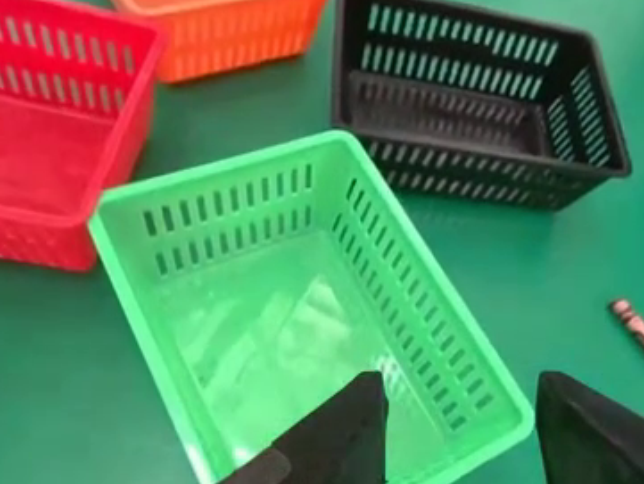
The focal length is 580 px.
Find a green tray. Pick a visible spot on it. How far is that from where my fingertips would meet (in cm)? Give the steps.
Where the fingertips would meet: pixel (461, 400), depth ≈ 11.0 cm
Green tray: pixel (307, 313), depth ≈ 27.1 cm
Ahead = object depth - fingertip depth = 27.1 - 11.0 = 16.1 cm
Right of the fingertips ≈ -5.7 cm
Down from the fingertips ≈ -1.2 cm
Total distance = √(ahead² + right² + down²) = √(16.1² + (-5.7)² + (-1.2)²) = 17.1 cm
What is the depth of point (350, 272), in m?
0.285
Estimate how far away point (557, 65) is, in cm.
35.4
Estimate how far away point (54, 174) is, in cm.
27.0
